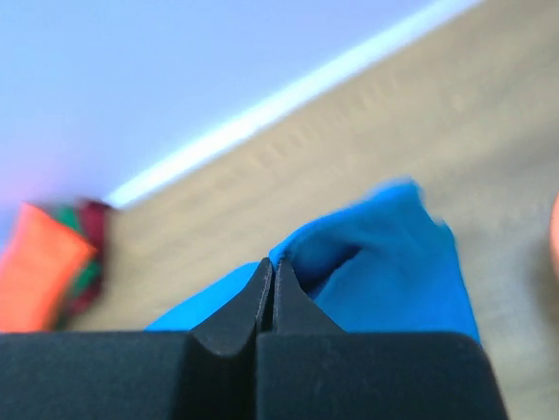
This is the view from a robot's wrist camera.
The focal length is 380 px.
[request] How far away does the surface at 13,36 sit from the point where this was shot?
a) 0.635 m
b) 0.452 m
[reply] b)
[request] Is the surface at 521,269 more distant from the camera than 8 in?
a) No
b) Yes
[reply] b)
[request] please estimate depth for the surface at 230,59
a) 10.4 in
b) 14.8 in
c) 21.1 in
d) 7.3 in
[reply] c)
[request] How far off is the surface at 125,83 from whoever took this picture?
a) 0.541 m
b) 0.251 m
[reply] a)
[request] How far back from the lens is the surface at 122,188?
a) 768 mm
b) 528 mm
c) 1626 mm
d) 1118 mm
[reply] a)
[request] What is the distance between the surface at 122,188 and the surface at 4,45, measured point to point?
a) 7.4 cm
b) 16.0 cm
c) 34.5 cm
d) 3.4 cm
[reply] c)
